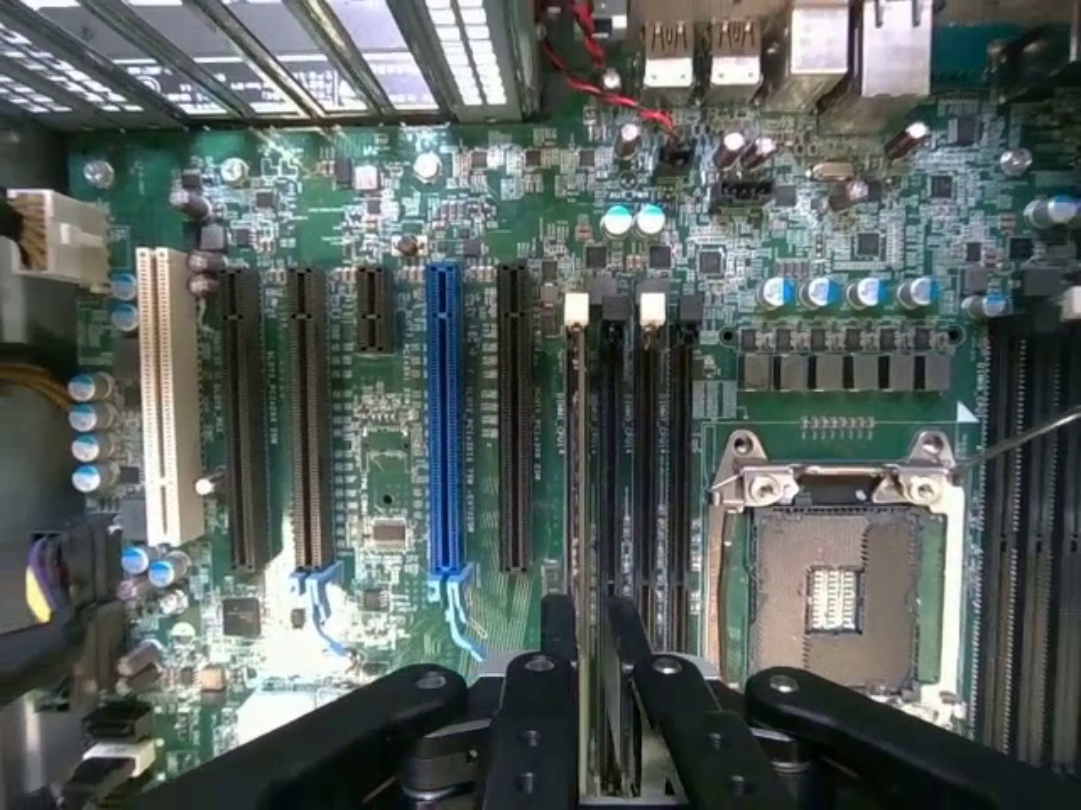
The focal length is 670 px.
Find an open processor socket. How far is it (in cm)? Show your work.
Position in the image: (838, 583)
Edges: (710, 575), (962, 578)
Span in the image = √((962 - 710)² + (578 - 575)²) = 252 px
True span ≈ 7.6 cm
Depth = focal length × true span / span in the image = 670 × 7.6 / 252 = 20.2 cm
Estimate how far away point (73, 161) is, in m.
0.199
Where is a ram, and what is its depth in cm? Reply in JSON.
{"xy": [581, 561], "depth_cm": 19.8}
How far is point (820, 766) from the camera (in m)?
0.091
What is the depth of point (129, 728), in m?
0.203
